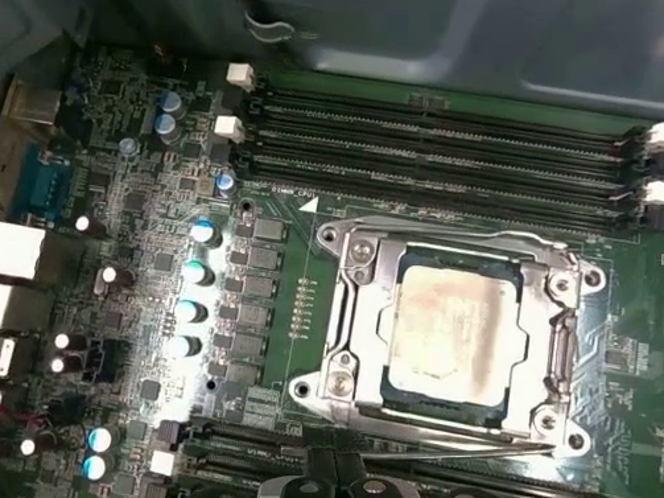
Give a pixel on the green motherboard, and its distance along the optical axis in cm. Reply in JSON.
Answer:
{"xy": [326, 212], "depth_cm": 19.6}

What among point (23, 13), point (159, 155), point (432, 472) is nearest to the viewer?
point (23, 13)

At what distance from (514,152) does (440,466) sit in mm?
115

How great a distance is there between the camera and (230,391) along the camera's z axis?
0.19m

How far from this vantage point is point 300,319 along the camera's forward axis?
0.19 metres

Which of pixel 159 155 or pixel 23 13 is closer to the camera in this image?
pixel 23 13

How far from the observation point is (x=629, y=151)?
19.2 centimetres

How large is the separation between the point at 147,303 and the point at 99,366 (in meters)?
0.03

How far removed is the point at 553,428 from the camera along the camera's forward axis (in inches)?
7.04

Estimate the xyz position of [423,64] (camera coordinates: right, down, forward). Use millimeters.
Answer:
(33, -68, 195)

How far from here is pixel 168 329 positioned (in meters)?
0.19

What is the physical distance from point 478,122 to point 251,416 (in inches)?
5.37

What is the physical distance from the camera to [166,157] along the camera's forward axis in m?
0.20

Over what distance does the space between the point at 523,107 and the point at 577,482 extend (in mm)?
135

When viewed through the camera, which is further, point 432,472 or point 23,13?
point 432,472

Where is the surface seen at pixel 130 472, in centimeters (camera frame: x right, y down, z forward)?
(-7.2, 8.0, 18.1)

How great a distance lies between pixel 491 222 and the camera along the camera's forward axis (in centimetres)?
19.3

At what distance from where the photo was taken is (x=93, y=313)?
0.623 feet

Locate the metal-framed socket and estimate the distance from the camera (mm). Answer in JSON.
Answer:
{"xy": [346, 322], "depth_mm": 185}
